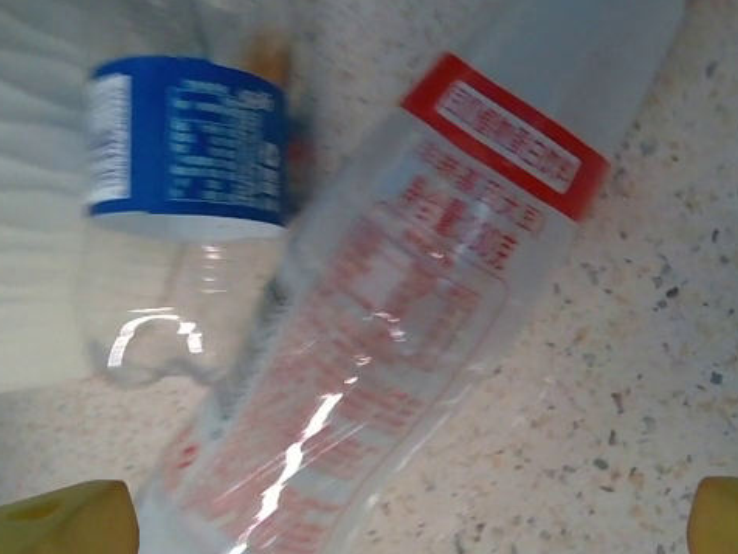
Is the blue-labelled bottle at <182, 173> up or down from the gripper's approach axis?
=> Up
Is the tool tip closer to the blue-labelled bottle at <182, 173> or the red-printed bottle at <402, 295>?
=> The red-printed bottle
